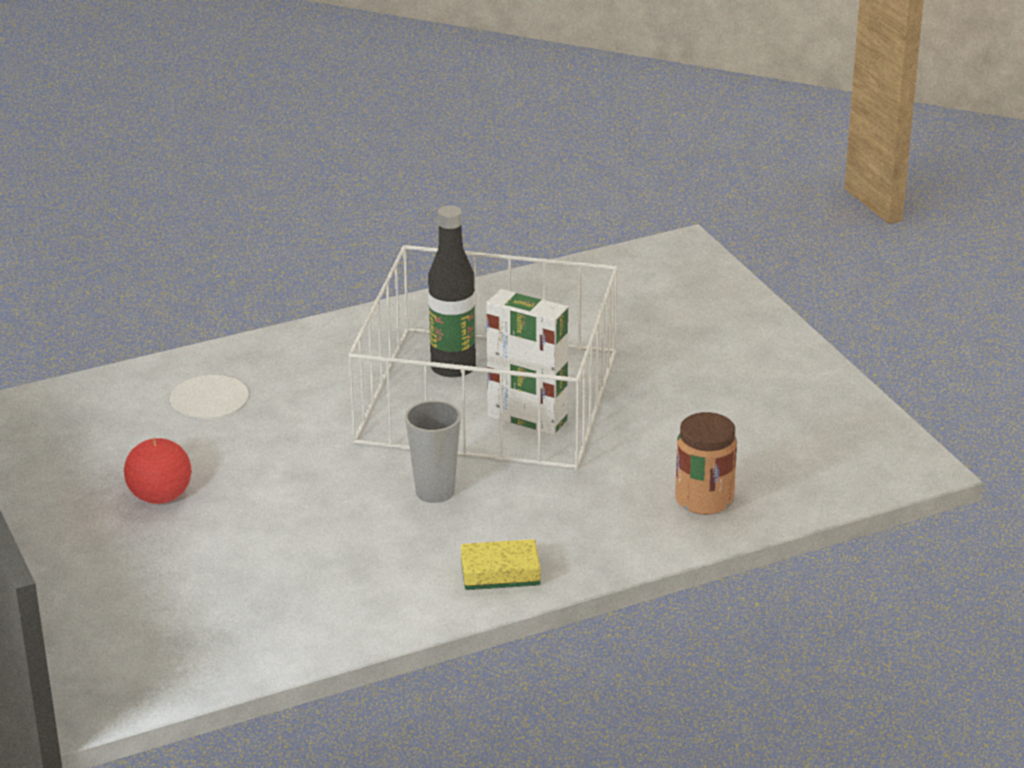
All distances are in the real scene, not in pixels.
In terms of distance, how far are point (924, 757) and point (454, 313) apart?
1.226 meters

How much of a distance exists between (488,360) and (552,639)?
113.9 centimetres

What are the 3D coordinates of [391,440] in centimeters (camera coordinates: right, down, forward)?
(-15.0, 7.0, 291.5)

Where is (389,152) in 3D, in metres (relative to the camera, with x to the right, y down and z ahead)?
(-0.288, -0.544, 5.487)

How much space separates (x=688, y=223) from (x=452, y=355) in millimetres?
2223

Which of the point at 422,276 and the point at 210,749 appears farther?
the point at 422,276

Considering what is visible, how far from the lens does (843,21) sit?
5.660 m

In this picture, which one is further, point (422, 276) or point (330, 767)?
point (422, 276)

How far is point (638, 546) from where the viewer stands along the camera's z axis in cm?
274.7

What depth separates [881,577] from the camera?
4107 millimetres

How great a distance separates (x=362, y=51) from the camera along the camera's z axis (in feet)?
19.553

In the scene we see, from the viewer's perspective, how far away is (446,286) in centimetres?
298.4

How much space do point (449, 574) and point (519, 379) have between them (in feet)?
1.070

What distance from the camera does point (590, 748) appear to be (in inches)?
147.12

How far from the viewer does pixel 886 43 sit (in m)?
5.006

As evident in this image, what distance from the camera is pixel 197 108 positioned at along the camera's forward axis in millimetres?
5689

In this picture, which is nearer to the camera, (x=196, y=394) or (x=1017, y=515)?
(x=196, y=394)

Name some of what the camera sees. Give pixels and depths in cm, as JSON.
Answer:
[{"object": "box", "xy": [527, 350], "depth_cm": 289.5}, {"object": "jar", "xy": [706, 463], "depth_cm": 275.1}]
